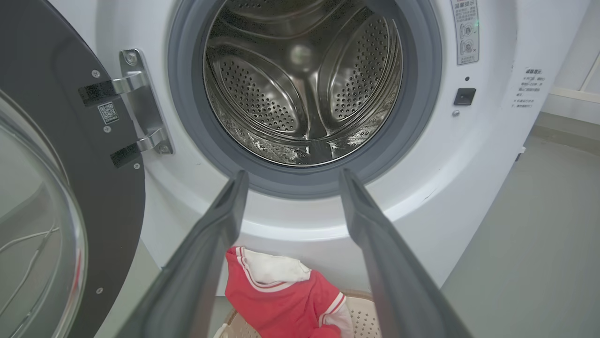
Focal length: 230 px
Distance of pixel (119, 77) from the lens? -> About 0.270 m.
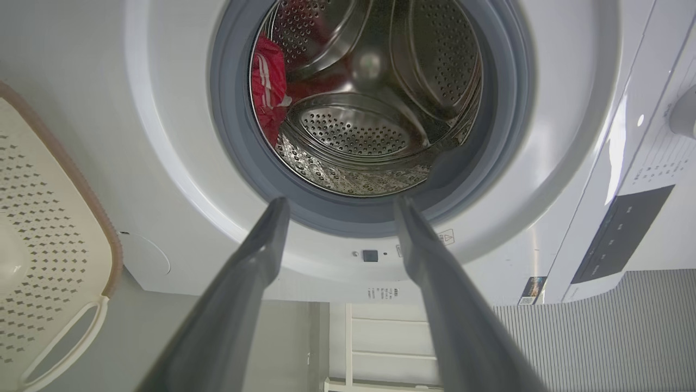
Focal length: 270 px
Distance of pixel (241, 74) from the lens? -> About 0.306 m.
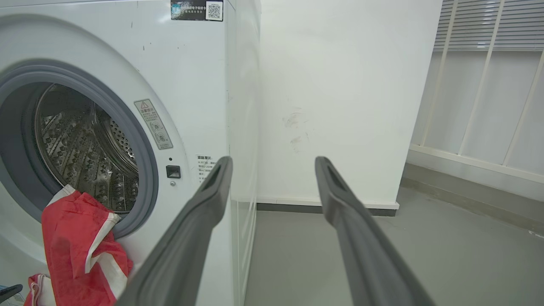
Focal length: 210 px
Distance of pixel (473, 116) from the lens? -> About 1.137 m.
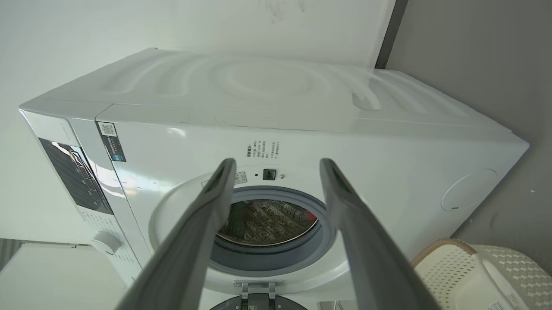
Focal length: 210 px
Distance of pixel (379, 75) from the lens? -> About 0.676 m.
